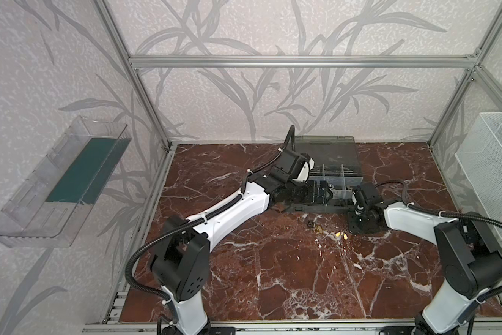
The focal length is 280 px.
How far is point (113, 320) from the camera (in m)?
0.817
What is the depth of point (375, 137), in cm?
128.6
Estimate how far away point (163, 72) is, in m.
1.019
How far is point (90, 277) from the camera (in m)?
0.811
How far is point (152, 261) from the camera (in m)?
0.497
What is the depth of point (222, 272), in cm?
87.8
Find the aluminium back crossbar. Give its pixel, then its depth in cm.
(463, 61), 96.6 cm
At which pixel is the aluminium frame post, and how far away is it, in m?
(450, 108), 1.116 m
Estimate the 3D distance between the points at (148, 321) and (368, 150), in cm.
99.9
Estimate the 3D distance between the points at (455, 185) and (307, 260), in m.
0.699
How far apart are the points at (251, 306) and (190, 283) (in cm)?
40.6
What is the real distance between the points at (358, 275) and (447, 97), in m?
0.780
